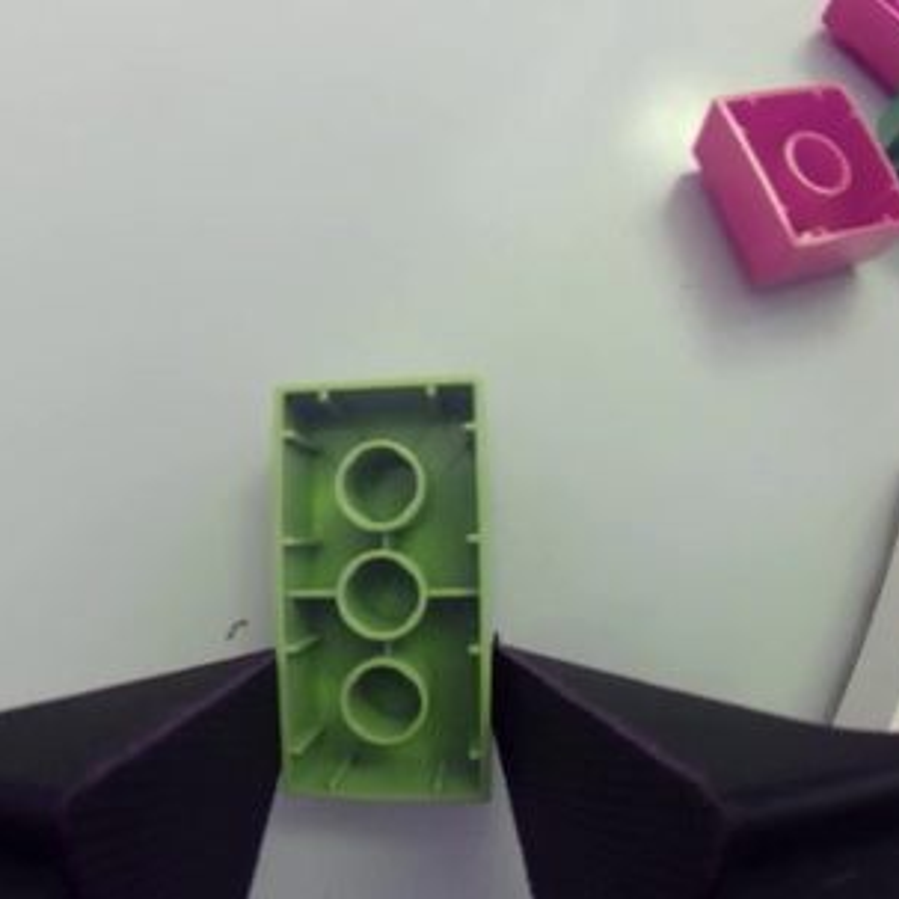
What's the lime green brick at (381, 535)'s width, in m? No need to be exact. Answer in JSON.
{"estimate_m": 0.03}

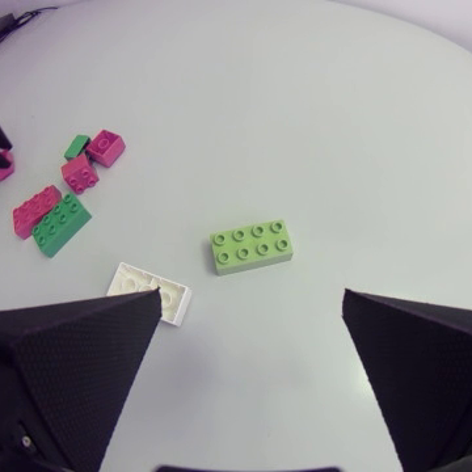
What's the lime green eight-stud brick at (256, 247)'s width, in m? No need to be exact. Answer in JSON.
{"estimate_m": 0.03}

